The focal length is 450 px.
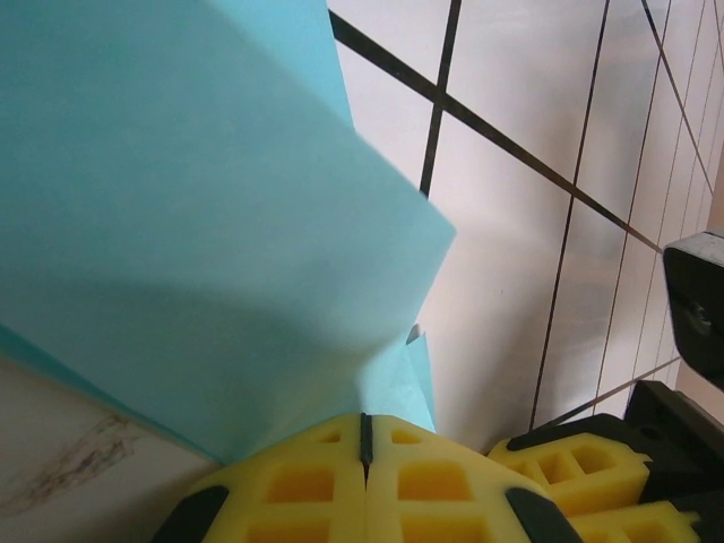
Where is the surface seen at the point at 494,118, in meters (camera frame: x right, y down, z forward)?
(0.037, -0.043, 0.122)

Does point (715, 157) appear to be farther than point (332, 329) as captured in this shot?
Yes

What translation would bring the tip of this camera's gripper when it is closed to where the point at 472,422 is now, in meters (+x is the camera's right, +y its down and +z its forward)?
(0.034, 0.012, 0.046)

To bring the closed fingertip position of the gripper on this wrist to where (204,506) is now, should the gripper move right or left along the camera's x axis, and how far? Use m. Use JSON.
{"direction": "left", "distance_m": 0.022}

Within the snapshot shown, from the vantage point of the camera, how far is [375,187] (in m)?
0.090

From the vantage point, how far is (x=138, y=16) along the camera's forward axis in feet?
0.178

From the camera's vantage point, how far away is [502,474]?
6.7 centimetres

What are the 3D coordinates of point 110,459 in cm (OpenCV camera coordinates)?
(-3.4, 2.5, 6.0)

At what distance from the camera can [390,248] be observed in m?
0.097

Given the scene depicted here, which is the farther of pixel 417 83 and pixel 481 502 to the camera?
pixel 417 83

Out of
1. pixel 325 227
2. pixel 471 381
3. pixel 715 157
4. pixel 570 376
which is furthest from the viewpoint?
pixel 715 157

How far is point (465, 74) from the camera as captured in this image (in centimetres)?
10.8

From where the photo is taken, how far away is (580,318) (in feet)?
0.686

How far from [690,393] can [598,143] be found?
557 millimetres

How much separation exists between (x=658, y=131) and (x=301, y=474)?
0.304 m

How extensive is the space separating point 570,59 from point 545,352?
11.0cm

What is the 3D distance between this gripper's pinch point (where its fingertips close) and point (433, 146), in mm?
66

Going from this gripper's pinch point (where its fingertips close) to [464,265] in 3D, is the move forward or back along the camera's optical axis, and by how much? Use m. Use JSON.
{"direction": "forward", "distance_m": 0.028}

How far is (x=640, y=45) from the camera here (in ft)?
0.709

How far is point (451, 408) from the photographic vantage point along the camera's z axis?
0.129m

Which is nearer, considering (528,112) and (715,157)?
(528,112)

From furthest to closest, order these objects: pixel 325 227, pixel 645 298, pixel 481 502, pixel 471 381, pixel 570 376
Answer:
pixel 645 298 > pixel 570 376 > pixel 471 381 > pixel 325 227 > pixel 481 502

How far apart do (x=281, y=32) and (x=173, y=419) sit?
61 mm

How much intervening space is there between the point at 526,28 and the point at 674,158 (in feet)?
0.882

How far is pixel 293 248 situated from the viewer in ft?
0.254

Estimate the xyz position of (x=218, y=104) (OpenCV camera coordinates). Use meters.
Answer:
(-0.020, -0.024, 0.064)

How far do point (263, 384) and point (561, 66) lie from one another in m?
0.143
